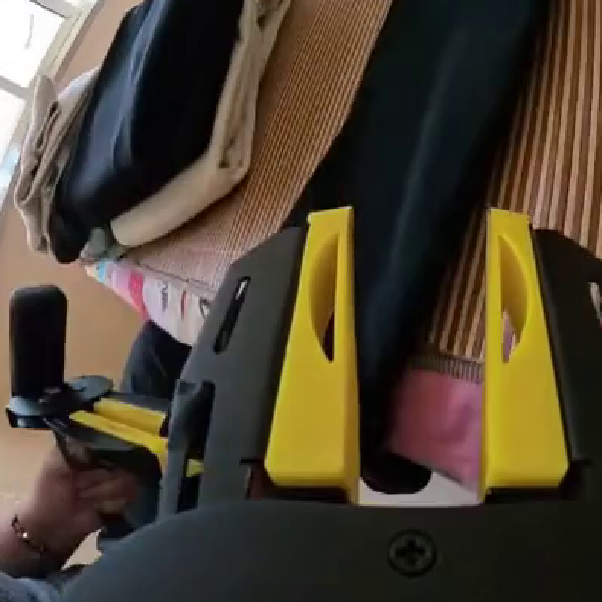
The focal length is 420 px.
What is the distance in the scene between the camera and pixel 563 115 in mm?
229

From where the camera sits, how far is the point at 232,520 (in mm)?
57

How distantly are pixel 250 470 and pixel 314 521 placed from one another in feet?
0.056

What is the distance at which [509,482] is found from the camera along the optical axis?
2.34 inches

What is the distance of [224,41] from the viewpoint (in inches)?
21.16

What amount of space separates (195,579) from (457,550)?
0.034 m

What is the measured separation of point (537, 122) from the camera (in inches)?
9.67

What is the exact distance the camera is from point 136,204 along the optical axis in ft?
2.175

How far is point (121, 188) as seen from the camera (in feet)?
1.970

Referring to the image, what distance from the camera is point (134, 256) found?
0.839 meters

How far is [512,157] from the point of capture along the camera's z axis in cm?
25.8

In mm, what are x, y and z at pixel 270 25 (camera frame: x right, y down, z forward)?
(-71, -444, 614)

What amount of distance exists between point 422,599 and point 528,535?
0.052 feet

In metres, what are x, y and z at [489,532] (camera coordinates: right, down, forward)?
(0.022, 0.031, 0.048)

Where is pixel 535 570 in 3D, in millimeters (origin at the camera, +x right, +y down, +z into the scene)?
(27, 36, 43)
